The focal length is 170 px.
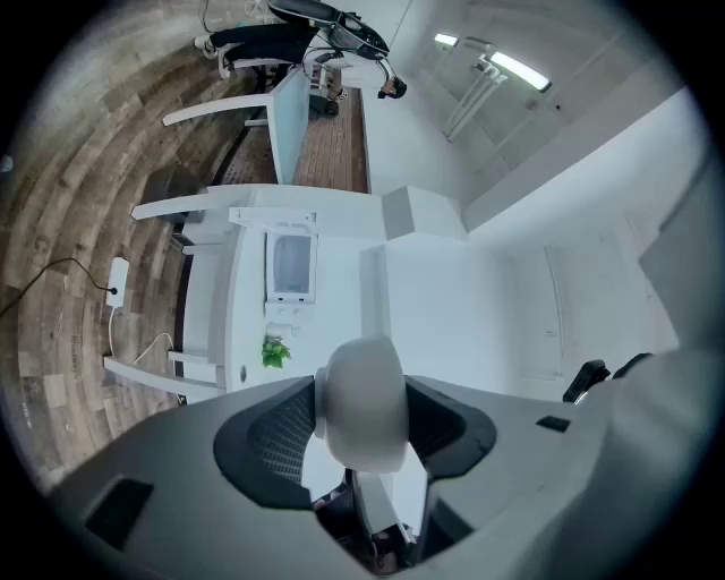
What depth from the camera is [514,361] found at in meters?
1.300

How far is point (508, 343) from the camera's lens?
4.277 ft

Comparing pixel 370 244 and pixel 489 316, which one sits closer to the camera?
pixel 370 244

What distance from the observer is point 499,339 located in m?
1.277

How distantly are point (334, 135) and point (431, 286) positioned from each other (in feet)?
6.160

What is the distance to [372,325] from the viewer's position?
3.790 feet

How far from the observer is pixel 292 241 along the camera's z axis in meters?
0.800

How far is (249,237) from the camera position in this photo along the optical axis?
1.789 ft

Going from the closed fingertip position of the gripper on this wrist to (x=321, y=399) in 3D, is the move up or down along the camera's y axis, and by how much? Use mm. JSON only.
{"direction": "down", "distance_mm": 18}

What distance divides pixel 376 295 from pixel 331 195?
77.0cm

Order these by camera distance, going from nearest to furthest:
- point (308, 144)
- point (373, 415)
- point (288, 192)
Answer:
point (373, 415) < point (288, 192) < point (308, 144)

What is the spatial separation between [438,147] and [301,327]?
2.606 metres

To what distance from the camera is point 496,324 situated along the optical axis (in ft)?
4.259

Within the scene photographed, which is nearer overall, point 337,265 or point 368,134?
point 337,265

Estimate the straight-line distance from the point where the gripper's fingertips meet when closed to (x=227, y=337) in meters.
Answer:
0.524

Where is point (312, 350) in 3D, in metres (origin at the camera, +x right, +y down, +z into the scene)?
(-0.316, 0.384, 1.021)

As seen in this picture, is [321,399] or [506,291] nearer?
[321,399]

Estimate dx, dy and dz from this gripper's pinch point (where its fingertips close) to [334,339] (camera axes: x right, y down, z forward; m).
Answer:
(-0.185, 0.267, 0.964)

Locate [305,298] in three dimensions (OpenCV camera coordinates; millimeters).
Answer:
(-276, 42, 804)

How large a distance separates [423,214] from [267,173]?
1350mm

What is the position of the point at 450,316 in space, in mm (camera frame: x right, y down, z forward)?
(646, 196, 1164)

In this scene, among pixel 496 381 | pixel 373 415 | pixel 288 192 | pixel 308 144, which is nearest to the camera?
pixel 373 415

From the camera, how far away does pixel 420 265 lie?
1.178m

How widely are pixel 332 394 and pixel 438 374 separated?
1222 millimetres

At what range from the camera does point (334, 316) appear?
1103 millimetres

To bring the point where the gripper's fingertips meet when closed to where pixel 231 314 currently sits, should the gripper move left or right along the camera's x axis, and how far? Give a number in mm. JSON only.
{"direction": "left", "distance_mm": 400}

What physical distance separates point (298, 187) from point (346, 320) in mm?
966
